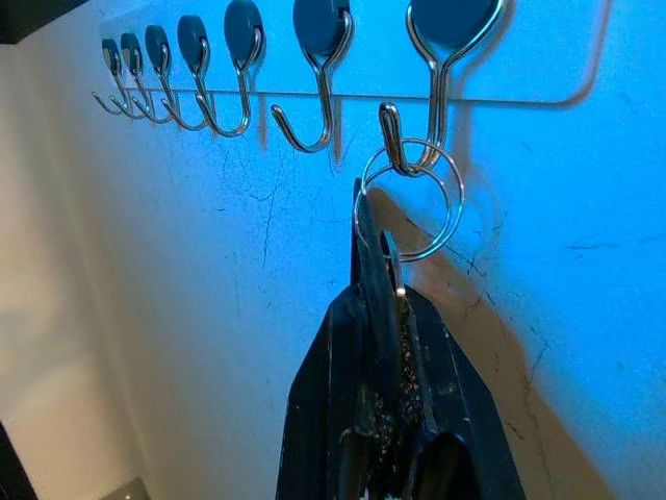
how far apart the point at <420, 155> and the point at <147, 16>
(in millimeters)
Best guess: 180 millimeters.
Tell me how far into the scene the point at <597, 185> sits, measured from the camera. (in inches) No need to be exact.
Somewhere near 3 inches.
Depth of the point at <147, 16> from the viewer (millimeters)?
Roughly 204 millimeters.
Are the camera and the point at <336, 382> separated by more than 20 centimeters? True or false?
False
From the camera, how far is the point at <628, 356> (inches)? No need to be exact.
I'd estimate 3 inches.
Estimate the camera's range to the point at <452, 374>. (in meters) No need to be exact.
Roughly 0.07 meters.
